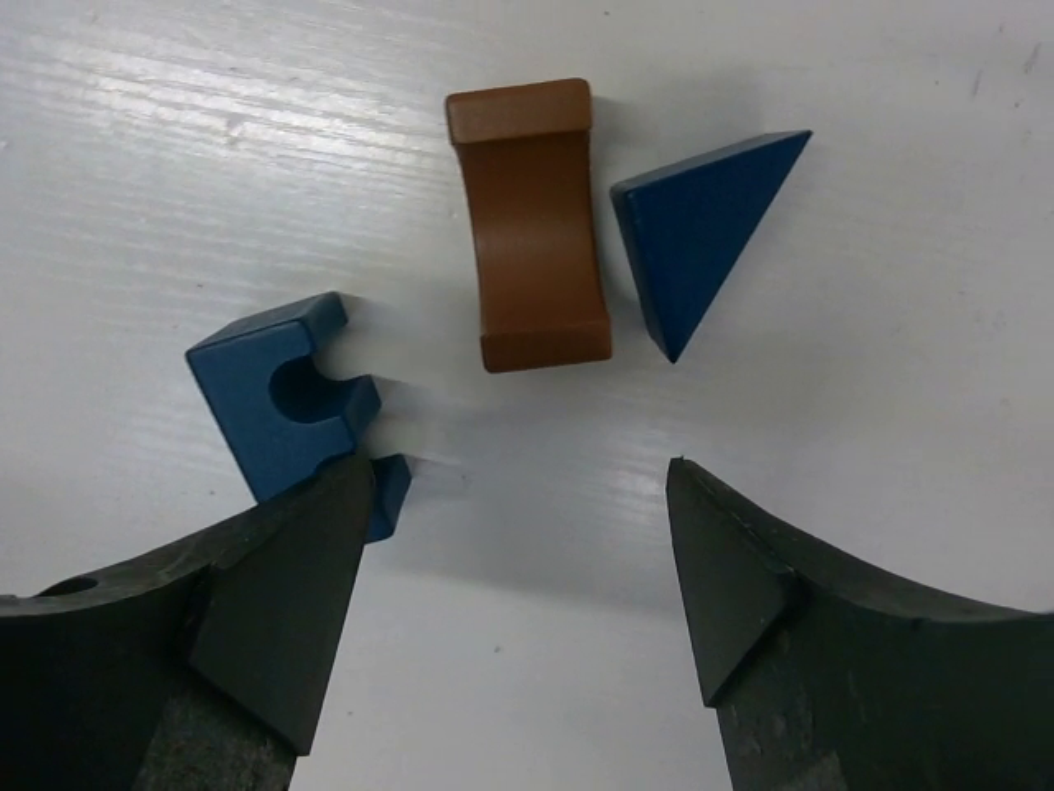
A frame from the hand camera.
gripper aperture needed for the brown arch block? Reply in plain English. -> The brown arch block is approximately 1.1 inches in width.
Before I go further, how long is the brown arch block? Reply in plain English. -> Tip to tip, the brown arch block measures about 2.3 inches.
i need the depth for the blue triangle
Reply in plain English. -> From where the picture was taken, the blue triangle is about 5.4 inches away.
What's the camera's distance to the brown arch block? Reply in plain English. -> In this image, the depth of the brown arch block is roughly 5.3 inches.
